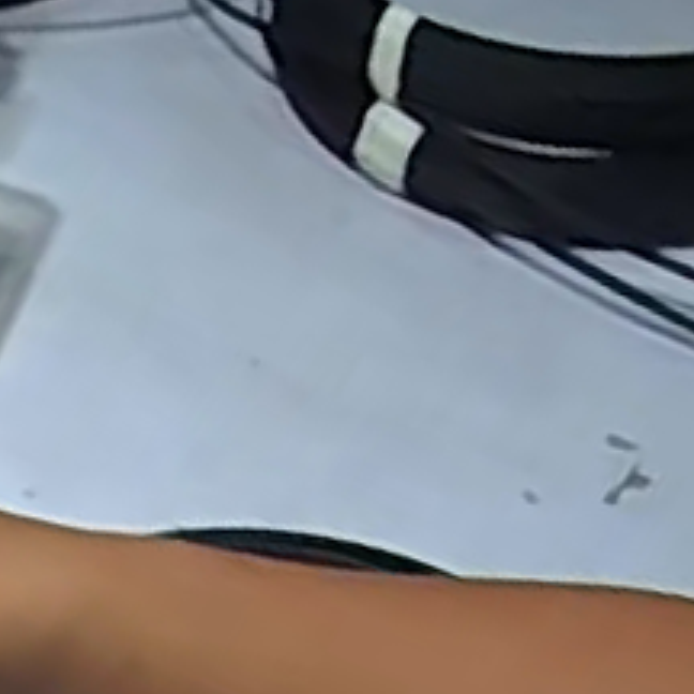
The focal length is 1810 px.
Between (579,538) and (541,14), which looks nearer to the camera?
(579,538)

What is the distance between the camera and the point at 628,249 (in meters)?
0.73

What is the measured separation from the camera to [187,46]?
872 mm

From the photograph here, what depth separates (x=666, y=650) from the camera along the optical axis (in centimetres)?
44.3

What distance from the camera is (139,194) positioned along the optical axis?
781 mm

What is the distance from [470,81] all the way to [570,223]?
0.07m

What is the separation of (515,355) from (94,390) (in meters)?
0.16

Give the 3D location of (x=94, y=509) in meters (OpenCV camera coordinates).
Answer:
(-0.094, 0.060, 0.666)

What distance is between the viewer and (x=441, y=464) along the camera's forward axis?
0.67 meters

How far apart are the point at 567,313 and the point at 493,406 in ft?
0.20

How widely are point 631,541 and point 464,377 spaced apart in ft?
0.29

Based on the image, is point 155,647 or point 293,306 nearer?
point 155,647

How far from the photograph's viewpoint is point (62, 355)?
71.3 centimetres

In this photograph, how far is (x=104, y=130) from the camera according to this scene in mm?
818

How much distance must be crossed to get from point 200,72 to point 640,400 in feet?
0.93

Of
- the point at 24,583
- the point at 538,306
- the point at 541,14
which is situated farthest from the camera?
the point at 541,14

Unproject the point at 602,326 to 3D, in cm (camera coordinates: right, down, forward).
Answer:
(9.8, -0.8, 71.7)

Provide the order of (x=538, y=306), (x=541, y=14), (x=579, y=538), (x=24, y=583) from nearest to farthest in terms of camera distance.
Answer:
(x=24, y=583)
(x=579, y=538)
(x=538, y=306)
(x=541, y=14)

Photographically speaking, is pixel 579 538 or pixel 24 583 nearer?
pixel 24 583

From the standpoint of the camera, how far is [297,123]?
0.81 m

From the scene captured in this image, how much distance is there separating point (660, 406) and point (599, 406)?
0.073 ft

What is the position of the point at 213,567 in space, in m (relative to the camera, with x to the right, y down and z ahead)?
(-0.030, 0.049, 0.402)

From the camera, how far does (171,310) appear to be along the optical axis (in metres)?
0.74
